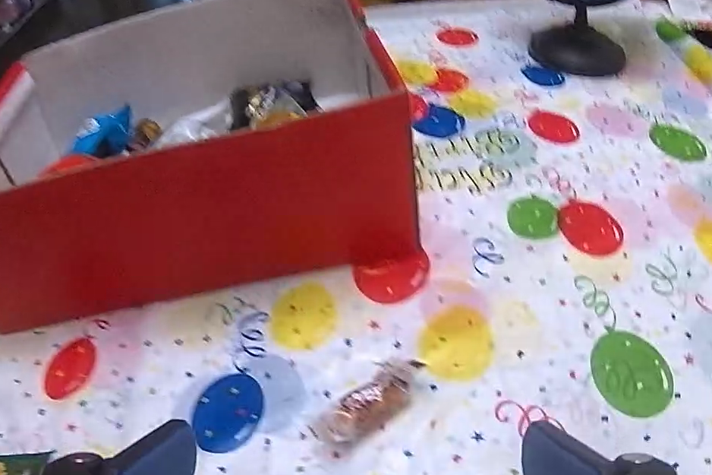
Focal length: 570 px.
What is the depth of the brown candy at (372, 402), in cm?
27.9
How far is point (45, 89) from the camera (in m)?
0.410
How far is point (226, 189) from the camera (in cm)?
27.3
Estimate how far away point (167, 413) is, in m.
0.281
